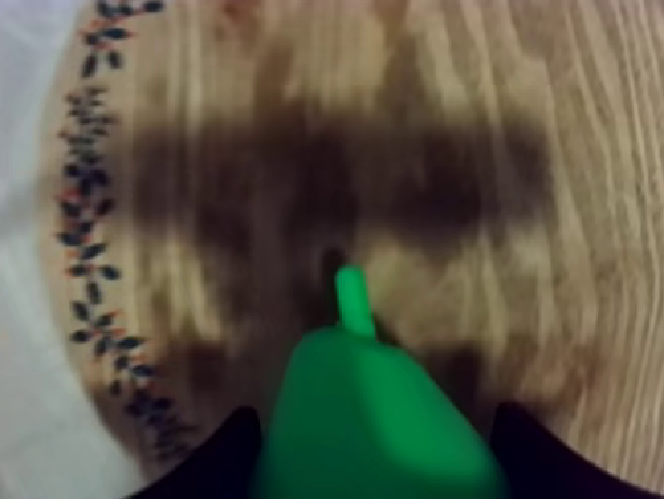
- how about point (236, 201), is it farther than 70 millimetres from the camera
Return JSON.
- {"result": true}
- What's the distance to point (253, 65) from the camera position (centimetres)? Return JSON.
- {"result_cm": 16.7}
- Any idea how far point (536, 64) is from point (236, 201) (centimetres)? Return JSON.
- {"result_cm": 11.2}
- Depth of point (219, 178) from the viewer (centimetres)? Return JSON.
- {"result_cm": 17.4}
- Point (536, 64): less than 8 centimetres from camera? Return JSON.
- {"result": false}
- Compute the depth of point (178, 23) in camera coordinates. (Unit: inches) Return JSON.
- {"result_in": 6.5}
